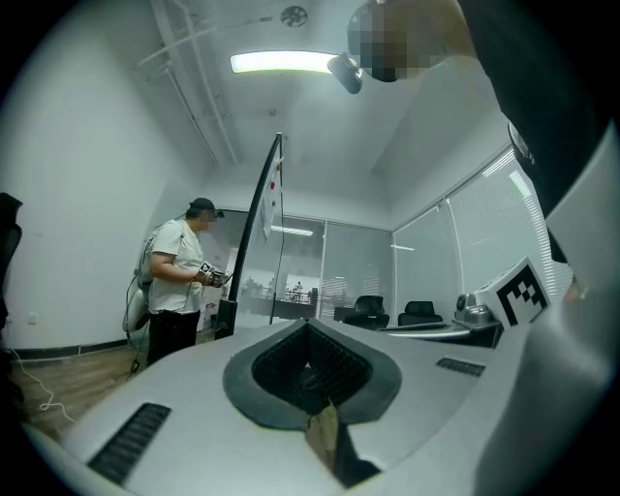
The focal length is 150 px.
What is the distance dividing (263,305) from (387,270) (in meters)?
2.257

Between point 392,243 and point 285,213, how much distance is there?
6.571 ft

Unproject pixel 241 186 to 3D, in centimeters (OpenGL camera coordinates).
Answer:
(-128.5, 118.8, -253.2)

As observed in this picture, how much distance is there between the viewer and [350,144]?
228.8cm

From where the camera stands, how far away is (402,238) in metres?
2.243

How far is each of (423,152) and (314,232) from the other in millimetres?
2225

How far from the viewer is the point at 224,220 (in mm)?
2489

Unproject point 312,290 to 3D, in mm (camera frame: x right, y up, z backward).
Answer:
(55, -635, -2155)

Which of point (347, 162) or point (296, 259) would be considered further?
point (347, 162)

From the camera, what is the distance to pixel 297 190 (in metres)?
2.572

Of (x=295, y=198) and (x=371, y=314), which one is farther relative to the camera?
(x=295, y=198)

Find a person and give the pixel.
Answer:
(177, 281)

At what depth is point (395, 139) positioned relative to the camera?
205.5 cm

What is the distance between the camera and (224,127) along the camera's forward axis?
1837 millimetres

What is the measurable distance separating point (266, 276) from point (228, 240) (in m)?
2.099

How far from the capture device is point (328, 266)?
2.262 metres

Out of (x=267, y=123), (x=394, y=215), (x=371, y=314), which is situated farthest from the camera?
(x=394, y=215)

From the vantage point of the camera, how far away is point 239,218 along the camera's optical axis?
2.525m
